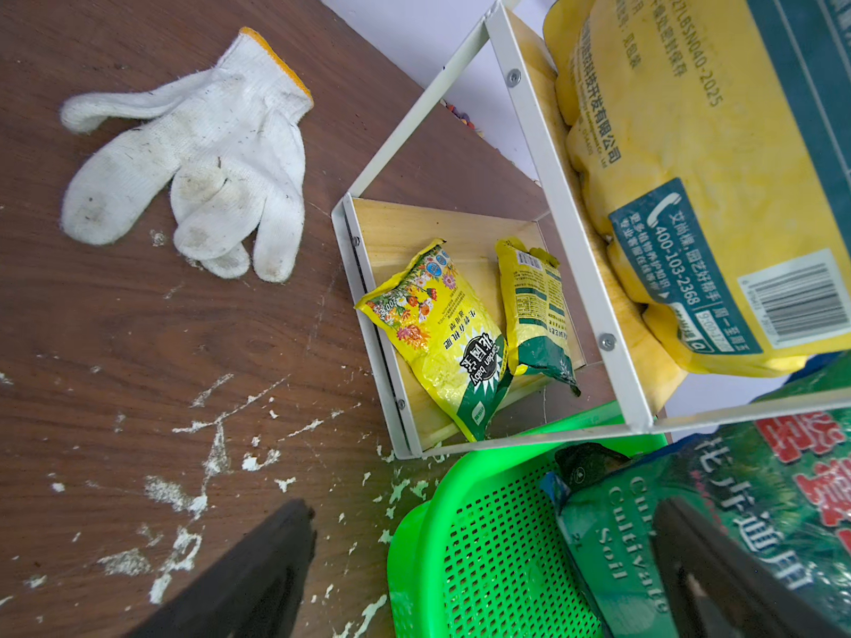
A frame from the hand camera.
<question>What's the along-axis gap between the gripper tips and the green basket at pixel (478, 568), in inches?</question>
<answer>4.5</answer>
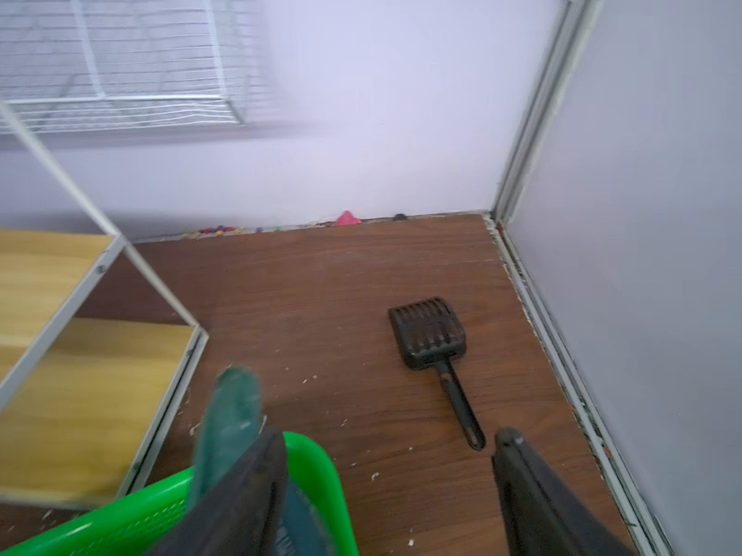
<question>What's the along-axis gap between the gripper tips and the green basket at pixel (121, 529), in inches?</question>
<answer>3.2</answer>
